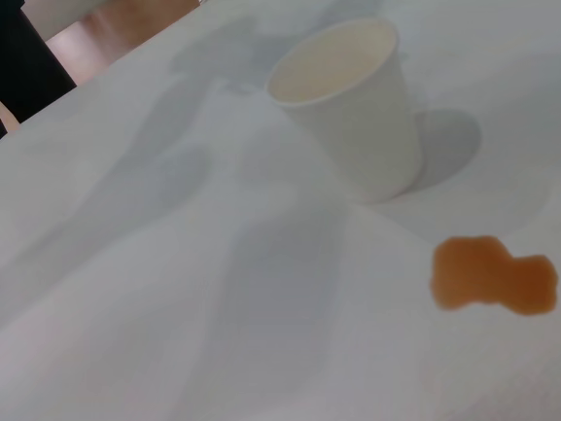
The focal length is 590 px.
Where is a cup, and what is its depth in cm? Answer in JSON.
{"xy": [350, 103], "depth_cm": 29.1}
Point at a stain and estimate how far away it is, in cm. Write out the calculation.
Pixel: (495, 274)
Opposite edges: (432, 270), (557, 279)
Size in pixels = sqrt((557 - 432)^2 + (279 - 270)^2) = 125 px
Real size: about 5.7 cm
Depth = focal length * real size / size in pixels = 590 * 5.7 / 125 = 26.9 cm
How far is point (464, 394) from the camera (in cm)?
23.9
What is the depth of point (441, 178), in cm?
33.4
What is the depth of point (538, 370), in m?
0.234
